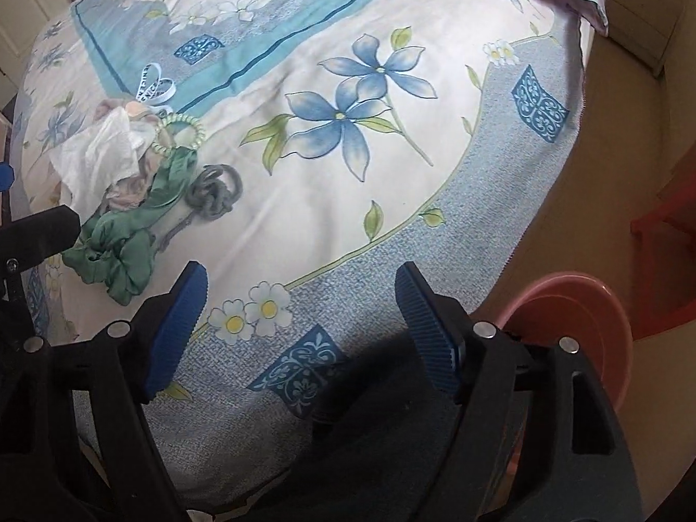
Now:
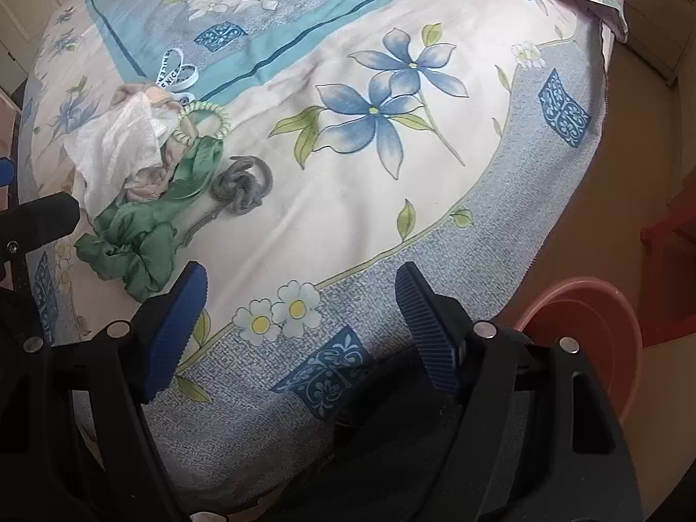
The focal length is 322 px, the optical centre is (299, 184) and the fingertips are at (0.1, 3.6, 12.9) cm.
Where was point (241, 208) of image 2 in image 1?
[212, 213]
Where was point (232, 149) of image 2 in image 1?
[206, 158]
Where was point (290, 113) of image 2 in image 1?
[260, 122]
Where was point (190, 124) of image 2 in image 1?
[168, 135]
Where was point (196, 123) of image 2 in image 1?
[173, 134]
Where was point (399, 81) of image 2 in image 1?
[366, 85]
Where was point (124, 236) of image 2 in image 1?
[105, 242]
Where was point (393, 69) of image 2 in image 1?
[360, 74]
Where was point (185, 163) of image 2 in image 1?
[161, 173]
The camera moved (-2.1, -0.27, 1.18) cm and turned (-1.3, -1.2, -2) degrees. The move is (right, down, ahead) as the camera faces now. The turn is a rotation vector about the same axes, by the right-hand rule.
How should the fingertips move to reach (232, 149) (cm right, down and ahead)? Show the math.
Same point in image 1: (206, 158)
Lens distortion: too large to triangulate
Estimated depth ~ 29.4 cm
Right of the camera = (x - centre x) * depth / focal length = (232 - 299) * 29.4 / 322 = -6.1 cm
Down from the camera = (y - centre y) * depth / focal length = (149 - 184) * 29.4 / 322 = -3.2 cm
Offset = (right, down, depth) - fingertips = (-6.1, -3.2, 29.4) - (0.1, 3.6, 12.9) = (-6.2, -6.8, 16.5) cm
Between the fingers? no
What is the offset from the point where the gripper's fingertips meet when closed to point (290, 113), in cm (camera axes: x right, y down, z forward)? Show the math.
Same point in image 1: (260, 122)
Lens distortion: small
With the camera's turn undone = (260, 122) rotated by (1.3, 1.2, 2) degrees = (269, 113)
Shift in x = 269 - 290 = -21 px
Pixels from centre = 269 - 299 = -30 px
Depth = (focal length * move right - pixels from centre * move ahead) / shift = (322 * (-2.1) - (-30) * 1.18) / (-21) = (-676.2 - (-35.4)) / (-21) = -640.8 / (-21) = 30.5 cm
Right of the camera = (x - centre x) * depth / focal length = (290 - 299) * 30.5 / 322 = -0.9 cm
Down from the camera = (y - centre y) * depth / focal length = (113 - 184) * 30.5 / 322 = -6.7 cm
Offset = (right, down, depth) - fingertips = (-0.9, -6.7, 30.5) - (0.1, 3.6, 12.9) = (-1.0, -10.3, 17.6) cm
Between the fingers? no
